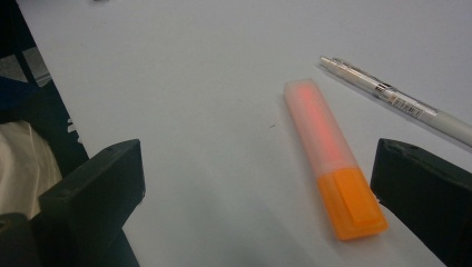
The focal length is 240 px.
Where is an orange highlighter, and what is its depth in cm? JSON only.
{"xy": [354, 213], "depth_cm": 12.8}
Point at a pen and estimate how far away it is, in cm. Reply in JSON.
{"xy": [434, 118], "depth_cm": 17.1}
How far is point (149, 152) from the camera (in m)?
0.176
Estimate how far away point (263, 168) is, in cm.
16.4
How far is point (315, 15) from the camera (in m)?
0.264
